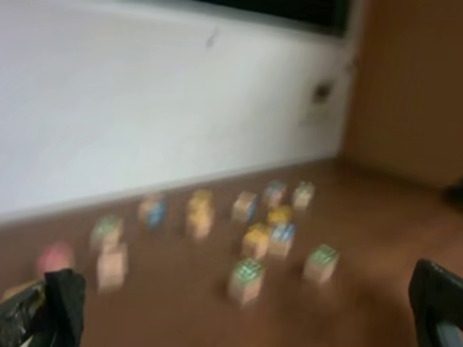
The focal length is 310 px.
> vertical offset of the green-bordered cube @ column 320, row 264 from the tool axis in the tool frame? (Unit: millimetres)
You'd move 241 mm down.
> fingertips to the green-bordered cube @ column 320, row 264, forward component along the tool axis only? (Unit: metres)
0.274 m along the approach axis.
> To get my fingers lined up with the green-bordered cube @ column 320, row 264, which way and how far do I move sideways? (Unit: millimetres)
Probably 120 mm to the right.
